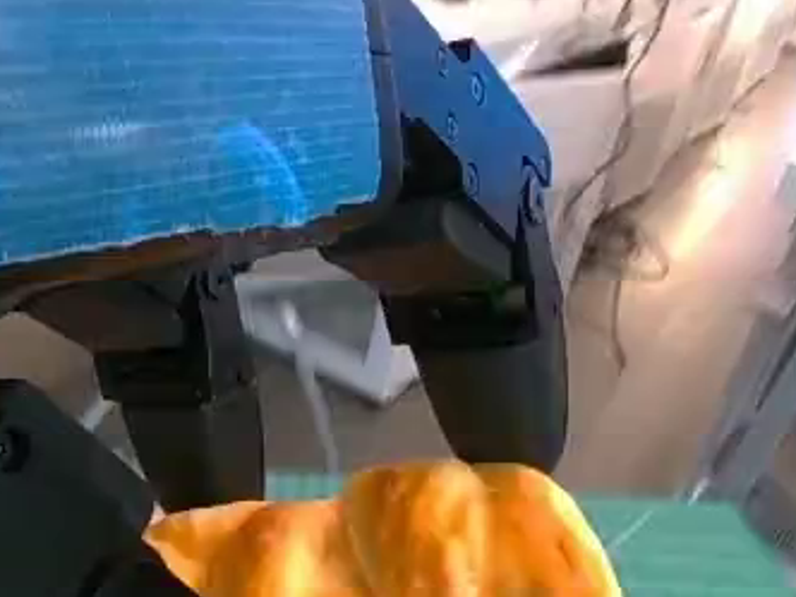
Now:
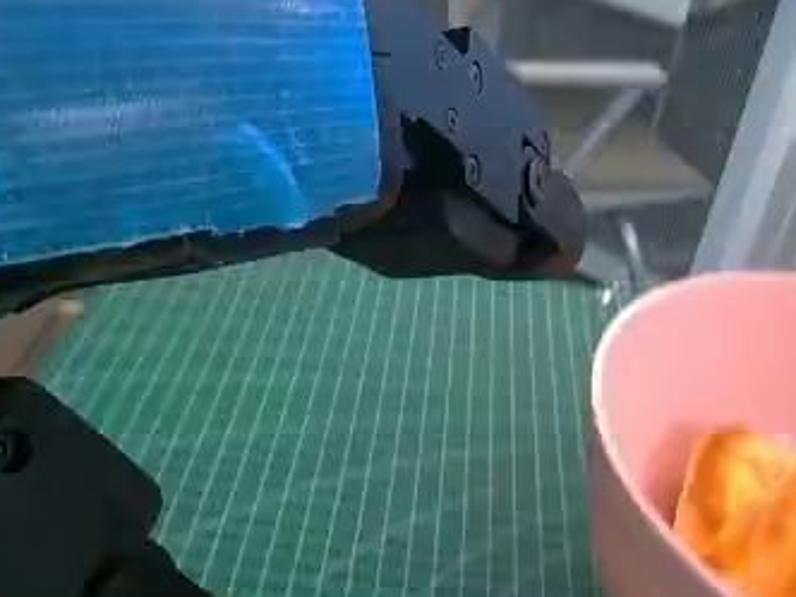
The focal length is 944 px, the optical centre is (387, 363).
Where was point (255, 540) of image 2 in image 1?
out of view
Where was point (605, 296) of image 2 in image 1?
hidden
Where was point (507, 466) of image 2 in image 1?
out of view
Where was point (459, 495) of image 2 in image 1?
out of view
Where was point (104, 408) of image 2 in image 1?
out of view
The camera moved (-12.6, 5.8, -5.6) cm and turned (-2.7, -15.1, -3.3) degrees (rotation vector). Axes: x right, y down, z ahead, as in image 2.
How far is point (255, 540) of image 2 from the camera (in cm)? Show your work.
Match in image 1: out of view, so can't triangulate
Estimated depth: about 32.7 cm
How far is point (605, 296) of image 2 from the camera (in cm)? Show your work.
Match in image 1: hidden, so can't triangulate
Estimated depth: about 49.5 cm
